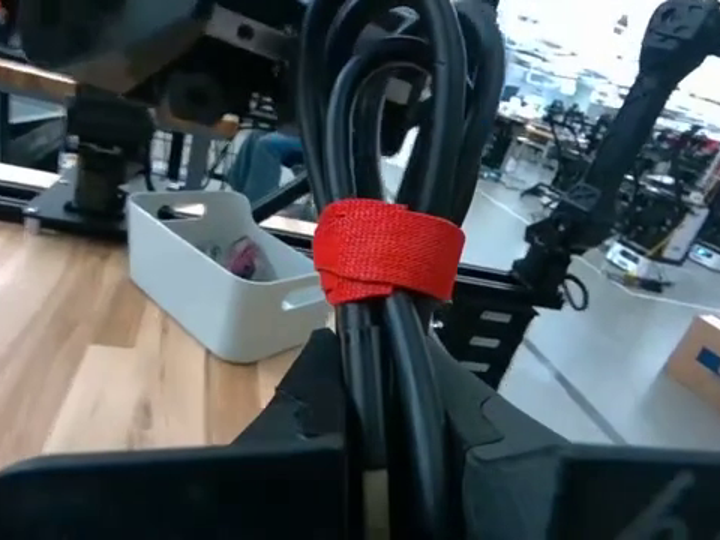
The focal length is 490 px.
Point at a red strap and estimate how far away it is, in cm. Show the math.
Pixel: (389, 248)
Opposite edges: (314, 252), (461, 252)
Apparent size = 461 − 314 = 147 px
Physical size ≈ 2.7 cm
Distance = focal length × physical size ÷ apparent size = 490 × 2.7 ÷ 147 = 9.0 cm
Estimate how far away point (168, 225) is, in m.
0.515
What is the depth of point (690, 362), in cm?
284.6
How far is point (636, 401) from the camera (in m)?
2.511
